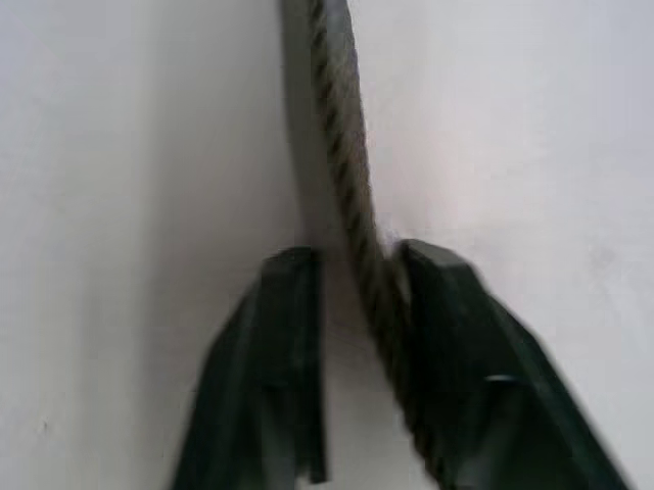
How far into the scene is the spot at pixel [413, 41], counting from the camera?
a. 6 centimetres
b. 2 centimetres
c. 10 centimetres
d. 3 centimetres

c

Of the spot at pixel [261, 293] and the spot at pixel [516, 257], which sits deeper in the scene?
a. the spot at pixel [261, 293]
b. the spot at pixel [516, 257]

b

Give me the depth of the spot at pixel [221, 345].
a. 7 centimetres
b. 1 centimetre
c. 3 centimetres
d. 14 centimetres

a

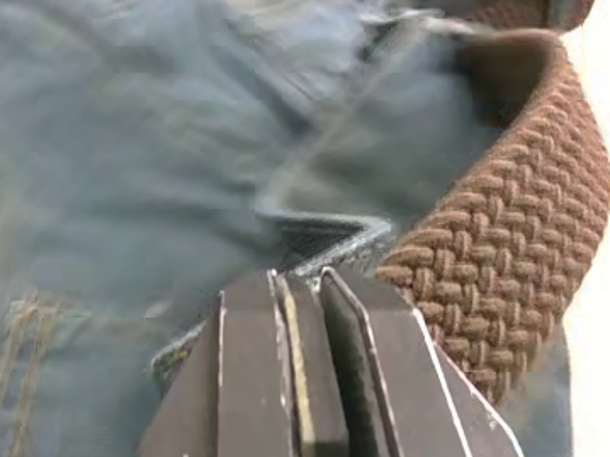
How far into the scene is the spot at pixel [301, 454], counting from the camera?
a. 3 centimetres
b. 6 centimetres

b

Of the spot at pixel [376, 408] and the spot at pixel [65, 337], which sits deeper in the scene?
a. the spot at pixel [65, 337]
b. the spot at pixel [376, 408]

a

Give me the depth of the spot at pixel [189, 111].
a. 17 centimetres
b. 28 centimetres

a

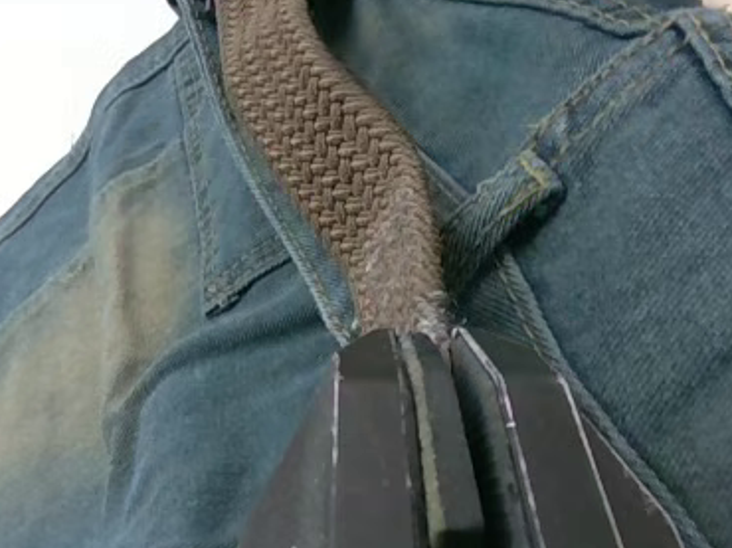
How far into the scene is the spot at pixel [74, 143], counting from the camera?
a. 75 centimetres
b. 37 centimetres
c. 53 centimetres
d. 26 centimetres

b

Of the spot at pixel [564, 44] and the spot at pixel [711, 236], which sits deeper in the scene?
a. the spot at pixel [711, 236]
b. the spot at pixel [564, 44]

b

Give me the depth of the spot at pixel [145, 93].
a. 33 centimetres
b. 70 centimetres

a

